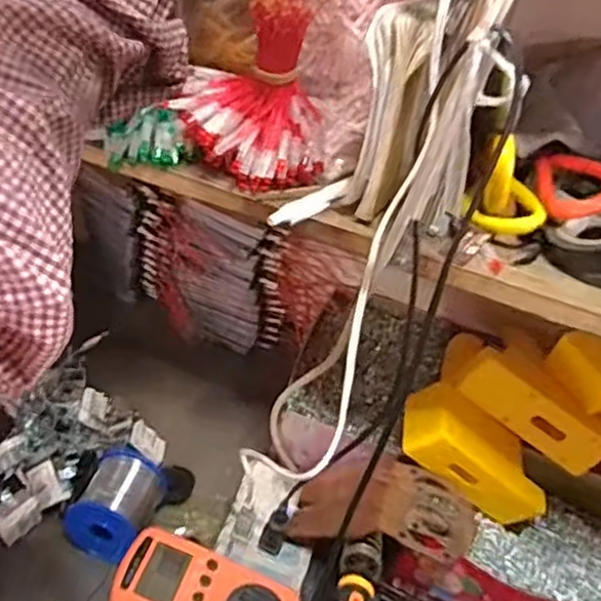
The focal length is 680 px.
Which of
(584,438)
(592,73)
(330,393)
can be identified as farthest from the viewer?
(330,393)

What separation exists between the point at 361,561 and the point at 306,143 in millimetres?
315

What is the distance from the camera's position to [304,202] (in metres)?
0.445

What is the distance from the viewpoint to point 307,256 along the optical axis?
2.470ft

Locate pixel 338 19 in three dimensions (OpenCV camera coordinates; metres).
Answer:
(0.023, -0.185, 0.450)

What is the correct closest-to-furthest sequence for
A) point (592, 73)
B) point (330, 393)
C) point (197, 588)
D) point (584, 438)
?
1. point (197, 588)
2. point (592, 73)
3. point (584, 438)
4. point (330, 393)

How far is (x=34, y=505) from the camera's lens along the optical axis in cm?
54.5

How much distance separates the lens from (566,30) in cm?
58.2

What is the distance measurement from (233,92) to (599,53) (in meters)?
0.284

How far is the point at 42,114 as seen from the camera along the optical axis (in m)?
0.250

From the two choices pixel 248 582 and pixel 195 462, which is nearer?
pixel 248 582

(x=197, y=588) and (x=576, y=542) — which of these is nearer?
(x=197, y=588)

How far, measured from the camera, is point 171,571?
19.38 inches

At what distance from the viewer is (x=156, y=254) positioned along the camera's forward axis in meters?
0.778

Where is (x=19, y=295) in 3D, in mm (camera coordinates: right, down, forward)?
(-101, -2, 231)

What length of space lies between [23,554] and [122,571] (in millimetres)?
117

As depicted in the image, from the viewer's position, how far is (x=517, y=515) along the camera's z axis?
1.993ft

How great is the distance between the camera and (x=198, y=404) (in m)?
0.707

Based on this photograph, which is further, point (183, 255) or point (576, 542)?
point (183, 255)

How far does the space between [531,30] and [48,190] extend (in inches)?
18.58

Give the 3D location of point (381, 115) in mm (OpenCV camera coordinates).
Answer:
(45, -109, 406)

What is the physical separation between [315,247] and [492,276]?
1.083ft

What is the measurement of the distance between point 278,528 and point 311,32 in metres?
0.375
